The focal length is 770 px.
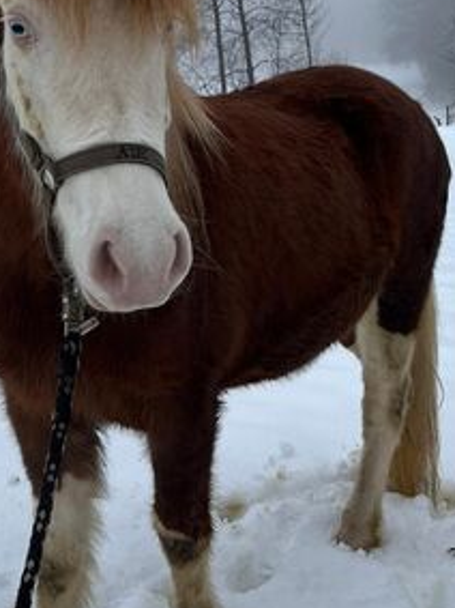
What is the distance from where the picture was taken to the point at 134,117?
1.29m

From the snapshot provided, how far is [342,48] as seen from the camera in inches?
1968

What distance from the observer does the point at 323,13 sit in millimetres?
25375

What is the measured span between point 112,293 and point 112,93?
36 centimetres

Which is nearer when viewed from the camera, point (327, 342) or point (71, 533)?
point (71, 533)

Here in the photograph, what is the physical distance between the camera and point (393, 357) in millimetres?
2803

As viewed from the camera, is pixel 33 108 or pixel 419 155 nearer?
pixel 33 108

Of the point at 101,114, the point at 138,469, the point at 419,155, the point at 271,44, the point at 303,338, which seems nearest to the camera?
the point at 101,114

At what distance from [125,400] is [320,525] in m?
1.26

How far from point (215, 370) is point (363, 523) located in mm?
1078

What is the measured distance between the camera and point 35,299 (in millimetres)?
1677

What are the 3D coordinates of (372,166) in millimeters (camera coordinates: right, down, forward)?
(485, -465, 2598)

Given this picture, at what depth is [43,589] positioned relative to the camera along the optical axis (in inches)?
78.9

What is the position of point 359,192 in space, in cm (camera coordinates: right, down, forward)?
(42, -36, 246)

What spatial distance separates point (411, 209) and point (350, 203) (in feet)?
1.27

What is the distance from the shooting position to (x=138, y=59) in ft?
4.43

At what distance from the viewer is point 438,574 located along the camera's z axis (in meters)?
2.47

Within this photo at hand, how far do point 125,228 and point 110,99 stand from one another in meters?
0.27

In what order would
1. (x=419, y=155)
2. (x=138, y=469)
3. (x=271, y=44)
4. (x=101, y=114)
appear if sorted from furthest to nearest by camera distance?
1. (x=271, y=44)
2. (x=138, y=469)
3. (x=419, y=155)
4. (x=101, y=114)

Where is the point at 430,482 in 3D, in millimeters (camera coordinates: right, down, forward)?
(739, 648, 2938)

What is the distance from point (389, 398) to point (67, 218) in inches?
69.3

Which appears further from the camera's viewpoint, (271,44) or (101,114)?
(271,44)

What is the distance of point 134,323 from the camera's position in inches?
65.7
